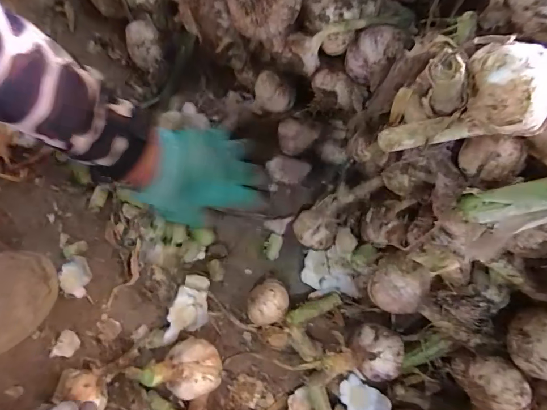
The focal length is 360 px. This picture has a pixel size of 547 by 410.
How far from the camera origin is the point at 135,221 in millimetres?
387

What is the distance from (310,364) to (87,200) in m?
0.301

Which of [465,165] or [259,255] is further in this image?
[259,255]

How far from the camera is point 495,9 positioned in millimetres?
196

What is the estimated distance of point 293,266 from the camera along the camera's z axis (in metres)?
0.387

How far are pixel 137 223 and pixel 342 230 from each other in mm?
219

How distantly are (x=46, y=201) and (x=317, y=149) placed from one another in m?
0.316

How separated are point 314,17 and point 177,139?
160 mm

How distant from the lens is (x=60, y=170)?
0.408 m

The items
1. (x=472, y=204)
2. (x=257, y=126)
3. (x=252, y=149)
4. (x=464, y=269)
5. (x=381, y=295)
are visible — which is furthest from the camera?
(x=257, y=126)

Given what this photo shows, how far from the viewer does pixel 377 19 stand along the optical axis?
0.948 feet

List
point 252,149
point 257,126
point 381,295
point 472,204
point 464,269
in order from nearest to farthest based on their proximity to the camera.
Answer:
point 472,204 → point 464,269 → point 381,295 → point 252,149 → point 257,126

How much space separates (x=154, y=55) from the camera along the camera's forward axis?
1.346 feet

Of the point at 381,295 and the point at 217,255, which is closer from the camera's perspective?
the point at 381,295

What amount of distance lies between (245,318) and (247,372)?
0.053 m

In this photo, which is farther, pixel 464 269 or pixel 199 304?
pixel 199 304

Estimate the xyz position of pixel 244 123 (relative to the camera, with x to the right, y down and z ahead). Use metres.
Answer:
(-0.034, -0.093, 0.405)

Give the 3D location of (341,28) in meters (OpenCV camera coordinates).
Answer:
(0.053, -0.140, 0.287)

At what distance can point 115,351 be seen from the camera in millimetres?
372

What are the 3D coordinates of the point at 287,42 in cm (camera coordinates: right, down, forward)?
(1.1, -14.0, 31.1)

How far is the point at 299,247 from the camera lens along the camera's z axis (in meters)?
0.389

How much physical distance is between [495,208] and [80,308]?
393 mm

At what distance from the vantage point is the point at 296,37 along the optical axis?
30.9 centimetres
